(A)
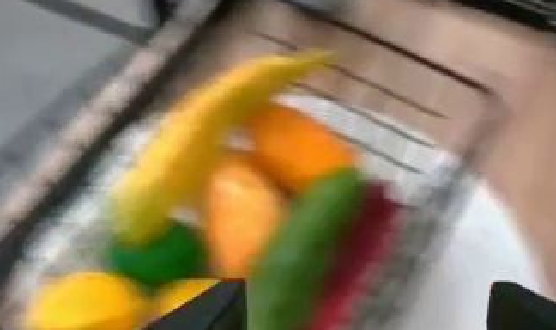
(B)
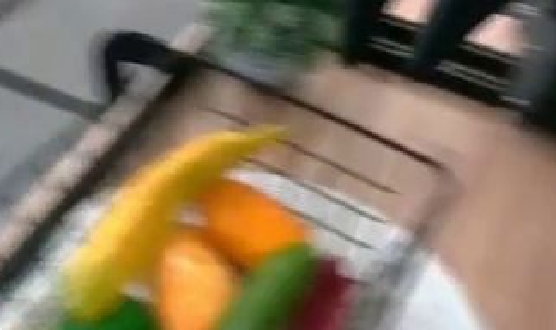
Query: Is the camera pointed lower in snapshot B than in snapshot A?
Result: no
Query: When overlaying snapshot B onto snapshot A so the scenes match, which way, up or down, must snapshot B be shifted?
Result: up
